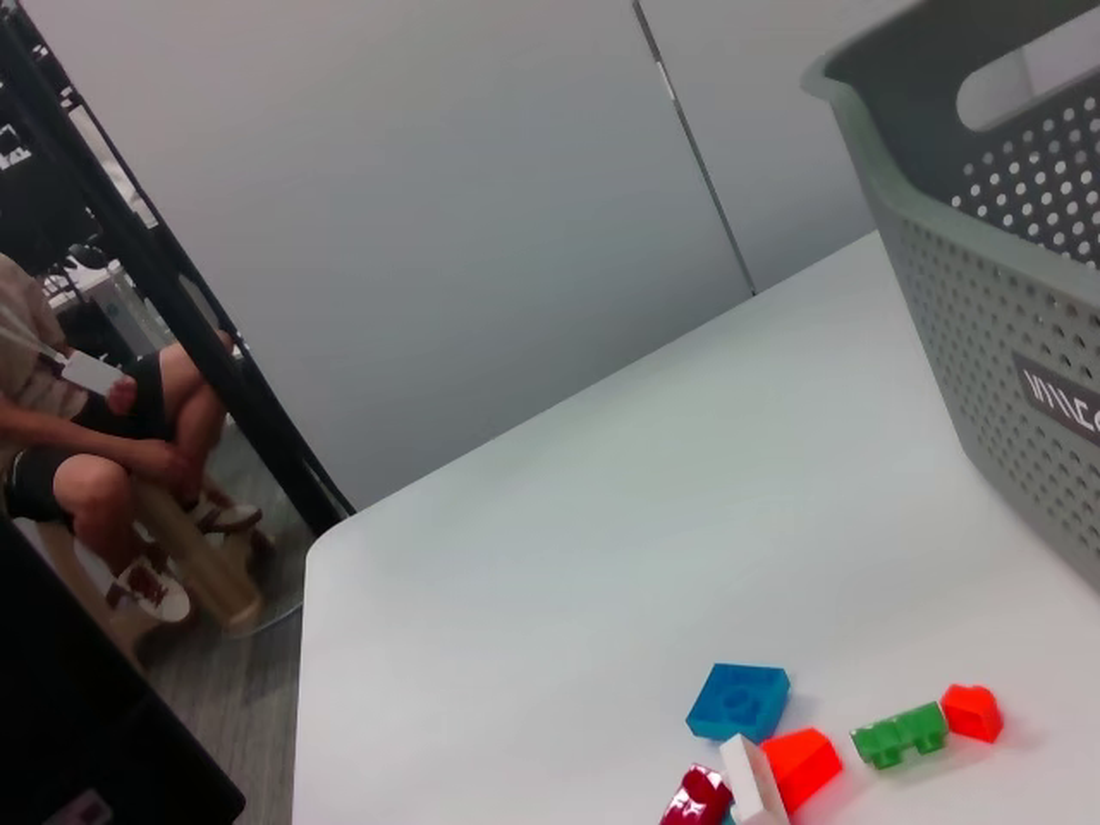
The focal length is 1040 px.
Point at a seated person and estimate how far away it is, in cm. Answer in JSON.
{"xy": [102, 432], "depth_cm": 211.4}
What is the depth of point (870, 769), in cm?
36.0
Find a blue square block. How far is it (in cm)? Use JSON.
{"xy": [741, 702], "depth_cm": 40.0}
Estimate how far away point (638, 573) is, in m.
0.52
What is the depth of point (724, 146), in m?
0.78
